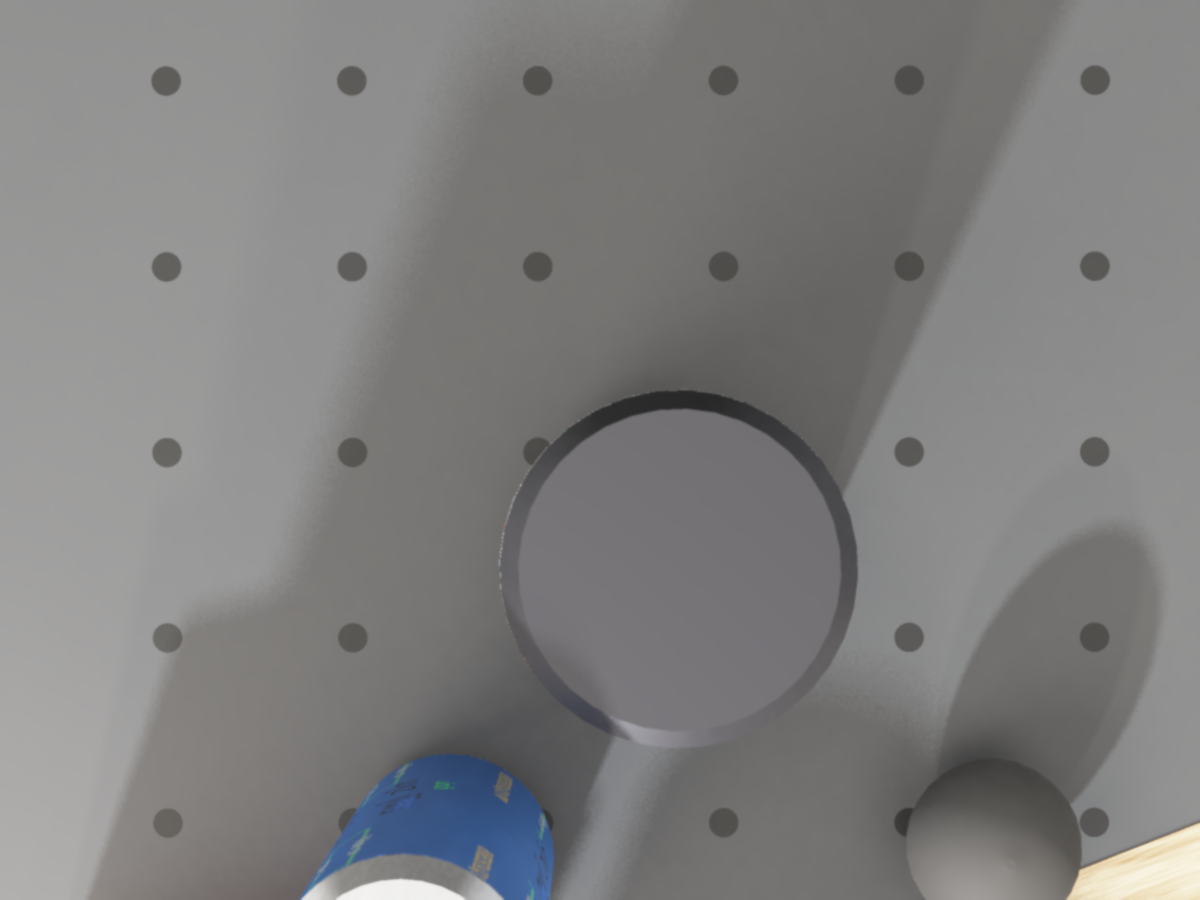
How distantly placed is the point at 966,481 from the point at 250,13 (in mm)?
220

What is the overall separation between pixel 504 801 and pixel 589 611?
8.6 cm

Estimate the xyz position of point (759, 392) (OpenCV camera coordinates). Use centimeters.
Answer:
(4.1, -1.5, 52.9)

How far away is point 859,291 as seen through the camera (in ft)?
1.734

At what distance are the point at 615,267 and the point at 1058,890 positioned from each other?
18.9cm

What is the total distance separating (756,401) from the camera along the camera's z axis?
52.9 centimetres

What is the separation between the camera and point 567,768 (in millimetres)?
530

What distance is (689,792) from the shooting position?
1.738 ft

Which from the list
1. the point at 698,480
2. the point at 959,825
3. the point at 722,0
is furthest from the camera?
the point at 722,0

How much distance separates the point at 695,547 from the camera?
1.375 ft

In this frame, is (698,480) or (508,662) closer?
(698,480)

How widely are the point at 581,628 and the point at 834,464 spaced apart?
0.131 m

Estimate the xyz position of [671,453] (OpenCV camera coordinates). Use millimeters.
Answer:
(15, 1, 419)

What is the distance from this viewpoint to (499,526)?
529 mm

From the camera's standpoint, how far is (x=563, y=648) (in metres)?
0.419

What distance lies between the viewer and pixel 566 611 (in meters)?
0.419

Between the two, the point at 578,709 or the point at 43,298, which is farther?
the point at 43,298

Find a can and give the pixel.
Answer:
(678, 568)
